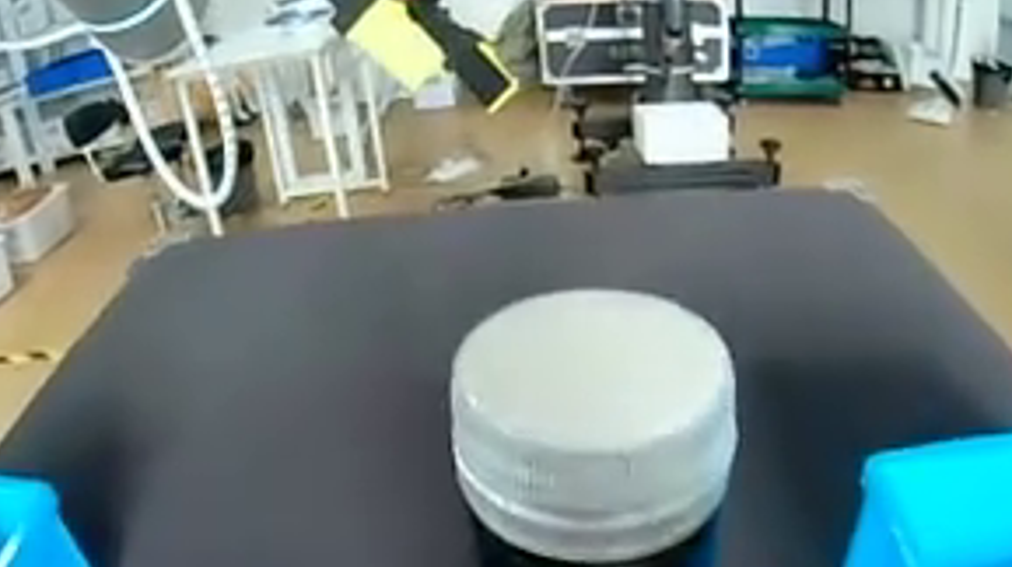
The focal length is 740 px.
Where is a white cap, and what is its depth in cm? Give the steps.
Position in the image: (593, 397)
Opposite edges: (453, 427), (733, 427)
Size in pixels = 733 - 453 = 280 px
Real size ~ 3.7 cm
Depth = focal length * real size / size in pixels = 740 * 3.7 / 280 = 9.8 cm
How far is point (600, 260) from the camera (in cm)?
55.6
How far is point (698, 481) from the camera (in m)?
0.095
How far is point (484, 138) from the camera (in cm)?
331.7
